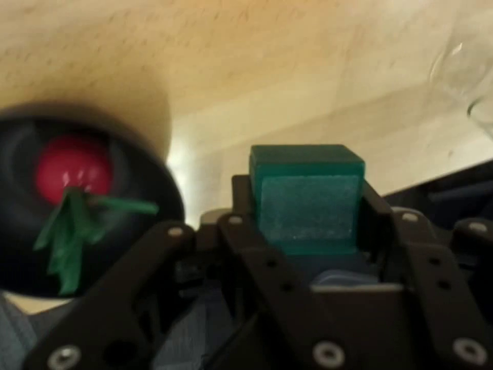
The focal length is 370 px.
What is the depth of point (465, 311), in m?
0.08
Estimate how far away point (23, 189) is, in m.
0.30
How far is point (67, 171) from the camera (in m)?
0.25
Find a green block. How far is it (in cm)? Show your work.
Location: (307, 176)
Opposite edges: (254, 199), (360, 199)
Size in pixels = 360 - 254 = 106 px
Physical size ≈ 4.1 cm
Depth = focal length * physical size / size in pixels = 370 * 4.1 / 106 = 14.3 cm
